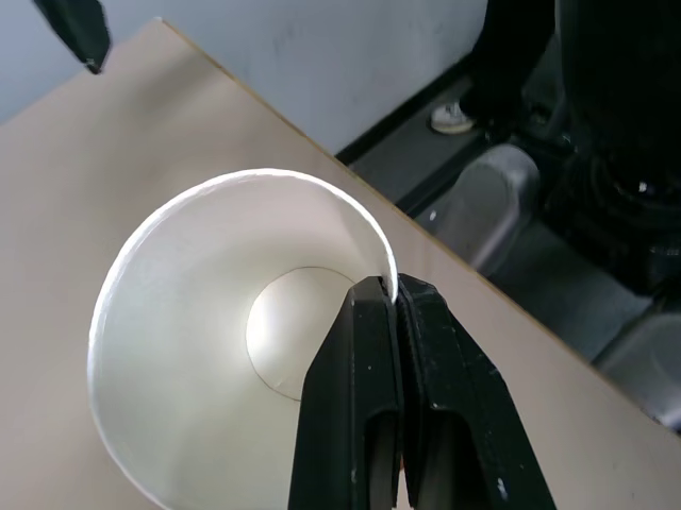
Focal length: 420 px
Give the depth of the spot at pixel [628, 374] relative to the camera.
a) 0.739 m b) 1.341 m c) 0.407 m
c) 0.407 m

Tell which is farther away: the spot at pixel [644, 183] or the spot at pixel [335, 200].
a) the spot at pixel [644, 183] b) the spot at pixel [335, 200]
a) the spot at pixel [644, 183]

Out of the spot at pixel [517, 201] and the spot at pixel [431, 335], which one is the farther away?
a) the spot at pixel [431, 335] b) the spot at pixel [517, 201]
b) the spot at pixel [517, 201]

